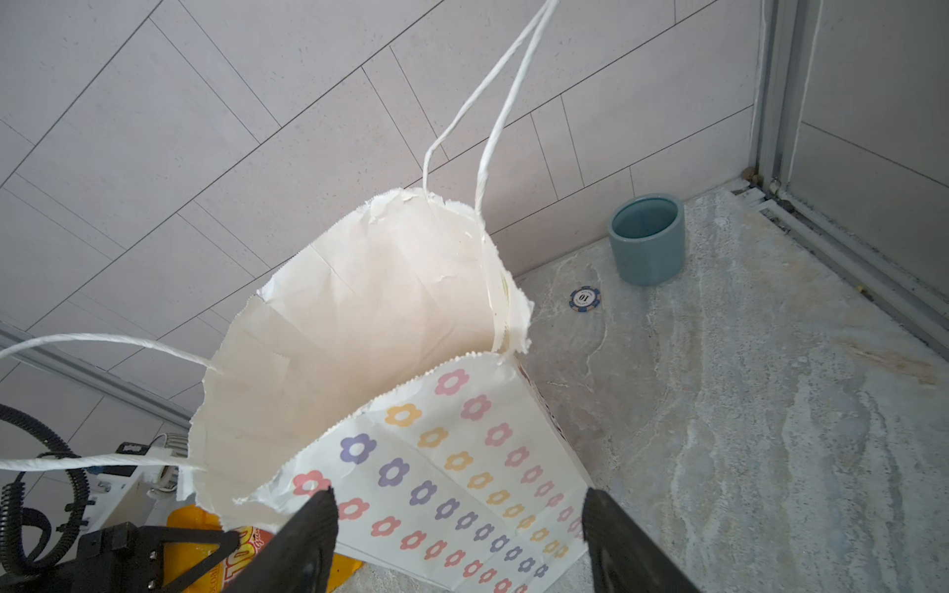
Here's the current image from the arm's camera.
Q1. With respect to the poker chip at column 584, row 299, does a leftward slide of the gripper in the camera image move it away from it or toward it?
A1. Away from it.

Q2. Swinging the camera right or left would put the blue-grey cup farther from the centre of view. Which is it?
A2. Left.

Q3. After exchanging the two side halves of this picture, would the left half contain the blue-grey cup?
A3. Yes.

